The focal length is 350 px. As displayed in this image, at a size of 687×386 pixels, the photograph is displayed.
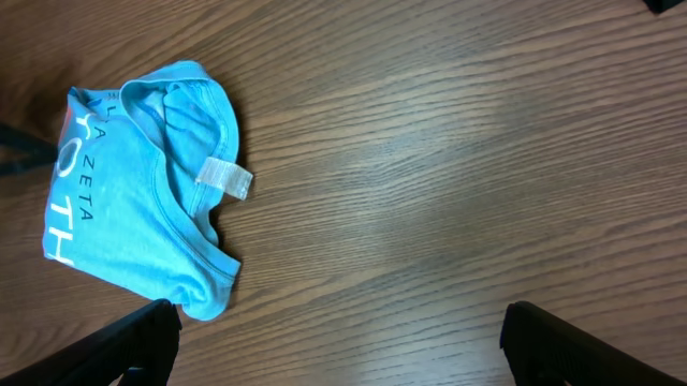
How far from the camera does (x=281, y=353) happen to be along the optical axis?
33.6cm

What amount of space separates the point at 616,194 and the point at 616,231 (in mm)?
29

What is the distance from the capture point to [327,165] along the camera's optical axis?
32.2 centimetres

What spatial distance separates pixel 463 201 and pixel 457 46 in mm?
132

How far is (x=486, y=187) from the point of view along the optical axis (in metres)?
0.292

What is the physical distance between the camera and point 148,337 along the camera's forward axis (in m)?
0.081

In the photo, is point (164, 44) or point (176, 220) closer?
point (176, 220)

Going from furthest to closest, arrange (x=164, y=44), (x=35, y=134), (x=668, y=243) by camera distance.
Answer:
(x=35, y=134) > (x=164, y=44) > (x=668, y=243)

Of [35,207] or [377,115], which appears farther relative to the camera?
[35,207]

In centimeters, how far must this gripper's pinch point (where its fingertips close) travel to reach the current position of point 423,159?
22.9

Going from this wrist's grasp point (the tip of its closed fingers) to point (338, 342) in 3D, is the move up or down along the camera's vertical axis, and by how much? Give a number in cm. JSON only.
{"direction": "down", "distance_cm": 10.6}

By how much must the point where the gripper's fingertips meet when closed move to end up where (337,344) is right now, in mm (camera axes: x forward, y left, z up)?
(229, 2, -108)

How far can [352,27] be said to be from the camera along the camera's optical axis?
1.030 feet

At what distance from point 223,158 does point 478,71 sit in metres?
0.237

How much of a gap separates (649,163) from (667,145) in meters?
0.017

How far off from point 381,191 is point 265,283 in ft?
0.473

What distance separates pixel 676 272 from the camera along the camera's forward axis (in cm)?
26.4

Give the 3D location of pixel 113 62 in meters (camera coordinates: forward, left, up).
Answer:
(0.372, 0.245, 0.139)

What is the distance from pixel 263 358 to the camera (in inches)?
13.42

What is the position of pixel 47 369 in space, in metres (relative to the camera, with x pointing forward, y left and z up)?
(0.058, 0.049, -0.030)

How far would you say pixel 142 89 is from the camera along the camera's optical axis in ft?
1.004

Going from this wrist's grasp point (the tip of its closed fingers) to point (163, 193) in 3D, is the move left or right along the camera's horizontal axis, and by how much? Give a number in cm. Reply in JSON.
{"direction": "left", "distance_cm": 15.2}

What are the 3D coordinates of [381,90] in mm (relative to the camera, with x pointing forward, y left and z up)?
(309, -37, 90)

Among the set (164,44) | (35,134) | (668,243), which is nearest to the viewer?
(668,243)

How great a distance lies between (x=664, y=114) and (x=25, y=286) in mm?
657

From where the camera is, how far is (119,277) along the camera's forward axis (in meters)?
0.317

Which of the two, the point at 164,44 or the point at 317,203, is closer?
the point at 317,203
